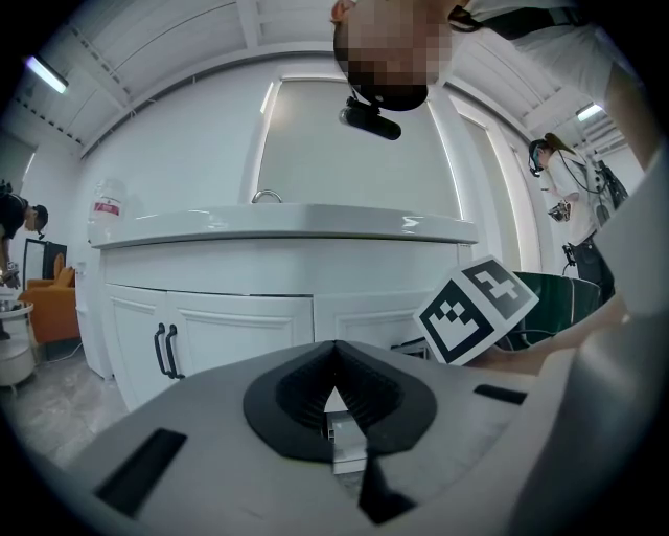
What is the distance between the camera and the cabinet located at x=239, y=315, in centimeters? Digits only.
22.3
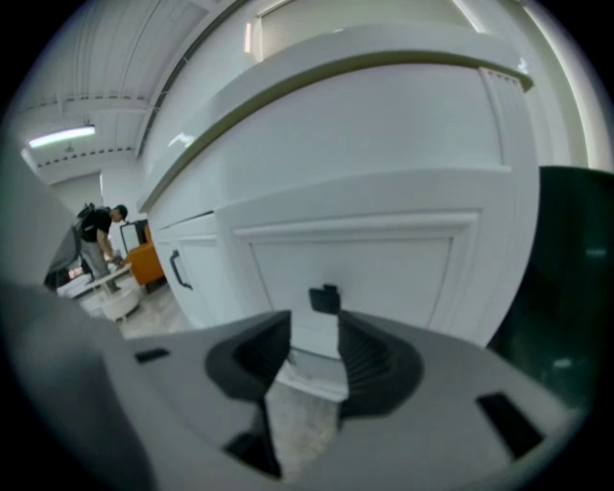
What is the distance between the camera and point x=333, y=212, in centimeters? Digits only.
10.8
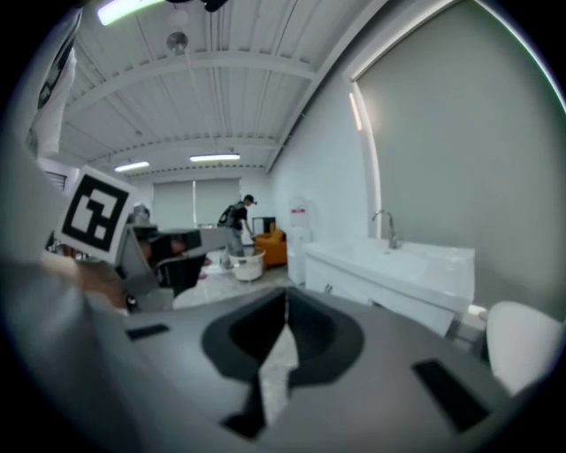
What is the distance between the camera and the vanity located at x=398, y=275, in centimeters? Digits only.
36.3
